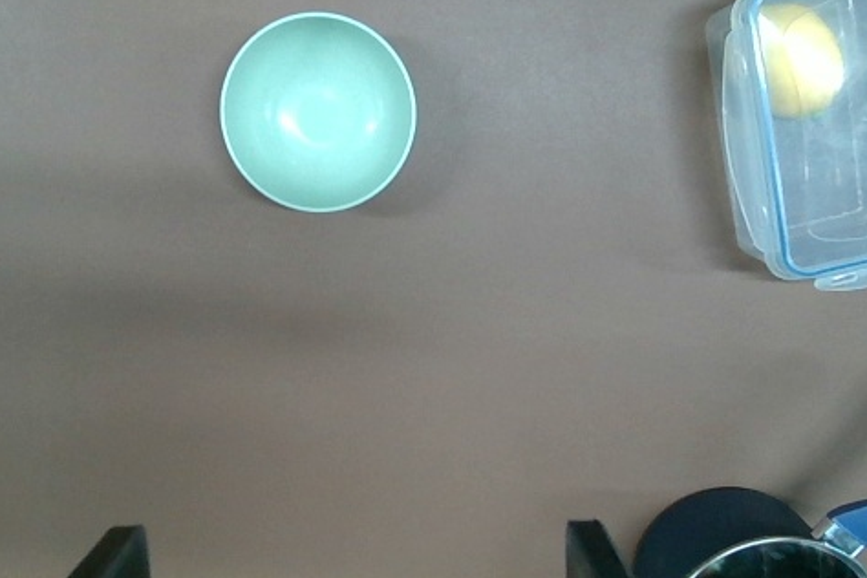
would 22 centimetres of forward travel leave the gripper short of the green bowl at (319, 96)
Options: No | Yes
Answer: Yes
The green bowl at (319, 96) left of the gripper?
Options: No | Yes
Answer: Yes
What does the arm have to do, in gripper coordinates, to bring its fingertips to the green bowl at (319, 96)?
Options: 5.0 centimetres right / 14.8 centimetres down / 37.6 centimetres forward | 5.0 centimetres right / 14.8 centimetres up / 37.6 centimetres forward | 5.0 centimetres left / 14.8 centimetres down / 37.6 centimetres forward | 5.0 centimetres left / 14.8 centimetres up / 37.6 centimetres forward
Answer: 5.0 centimetres left / 14.8 centimetres up / 37.6 centimetres forward
